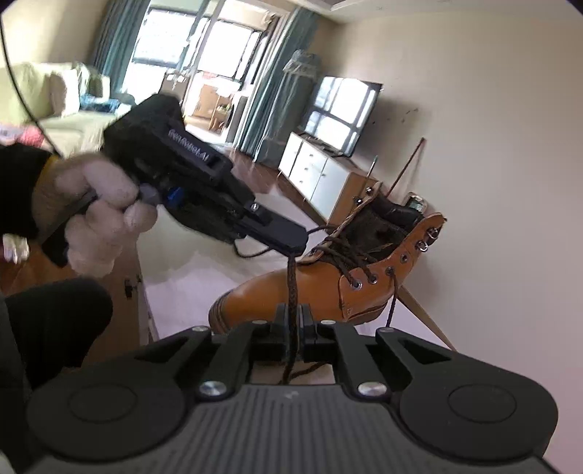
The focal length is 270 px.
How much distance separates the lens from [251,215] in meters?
0.19

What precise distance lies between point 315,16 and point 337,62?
0.87m

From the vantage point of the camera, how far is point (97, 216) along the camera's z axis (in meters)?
0.17

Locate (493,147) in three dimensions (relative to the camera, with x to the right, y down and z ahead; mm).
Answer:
(1223, -576, 1216)

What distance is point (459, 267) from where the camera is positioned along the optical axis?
4.653ft

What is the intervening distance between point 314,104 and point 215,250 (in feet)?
9.97

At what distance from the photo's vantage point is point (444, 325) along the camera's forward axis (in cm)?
146.0

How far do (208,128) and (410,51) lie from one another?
11.191 feet

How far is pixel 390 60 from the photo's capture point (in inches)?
78.46

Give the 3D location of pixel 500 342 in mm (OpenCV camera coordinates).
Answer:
(1169, 547, 1093)

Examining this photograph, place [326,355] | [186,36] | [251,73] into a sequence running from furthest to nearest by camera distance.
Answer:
[251,73]
[186,36]
[326,355]

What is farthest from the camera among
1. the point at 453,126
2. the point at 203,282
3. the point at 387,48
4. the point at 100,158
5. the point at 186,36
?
the point at 186,36

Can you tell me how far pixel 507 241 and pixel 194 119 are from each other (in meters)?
4.67

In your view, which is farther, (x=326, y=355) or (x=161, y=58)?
(x=161, y=58)

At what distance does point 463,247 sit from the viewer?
140.5 centimetres

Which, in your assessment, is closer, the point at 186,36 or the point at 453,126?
the point at 453,126

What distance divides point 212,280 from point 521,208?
1.56 meters

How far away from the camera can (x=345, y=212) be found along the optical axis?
7.101ft

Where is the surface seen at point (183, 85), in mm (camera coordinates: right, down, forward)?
(-1322, -1943, 2747)

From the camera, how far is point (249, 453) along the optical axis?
39mm

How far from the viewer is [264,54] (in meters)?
3.29

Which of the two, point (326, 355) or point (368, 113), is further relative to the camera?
point (368, 113)

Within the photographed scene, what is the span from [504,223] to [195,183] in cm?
160.1
